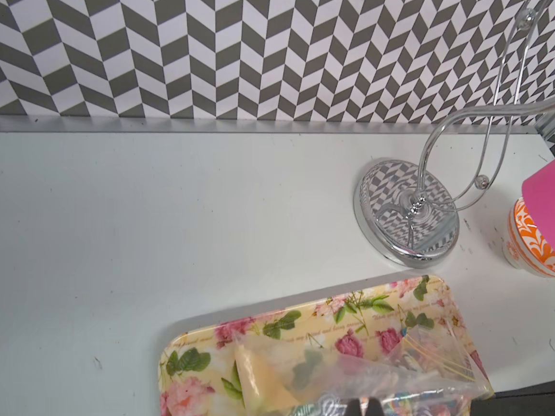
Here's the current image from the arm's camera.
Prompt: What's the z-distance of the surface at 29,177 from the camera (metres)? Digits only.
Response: 0.365

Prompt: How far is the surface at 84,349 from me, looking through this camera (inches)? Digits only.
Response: 11.4

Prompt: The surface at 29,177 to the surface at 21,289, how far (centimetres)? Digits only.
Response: 11.1

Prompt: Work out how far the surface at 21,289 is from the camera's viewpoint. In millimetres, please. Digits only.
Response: 307

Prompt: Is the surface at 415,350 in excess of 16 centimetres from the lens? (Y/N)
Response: Y

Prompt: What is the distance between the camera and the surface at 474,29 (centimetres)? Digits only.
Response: 41.1

